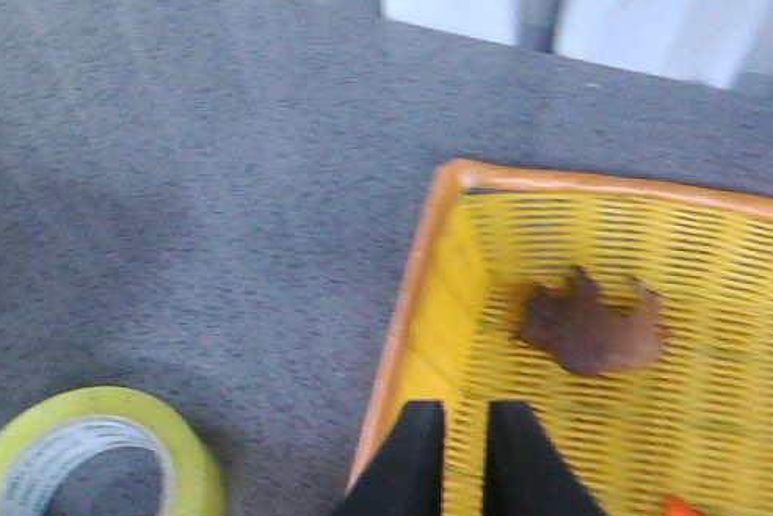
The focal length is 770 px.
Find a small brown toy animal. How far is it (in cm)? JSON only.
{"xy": [593, 341], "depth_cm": 42.8}
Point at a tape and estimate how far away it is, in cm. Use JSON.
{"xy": [82, 424], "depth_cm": 38.9}
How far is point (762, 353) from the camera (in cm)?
45.3
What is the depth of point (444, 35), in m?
0.57
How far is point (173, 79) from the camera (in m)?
0.54
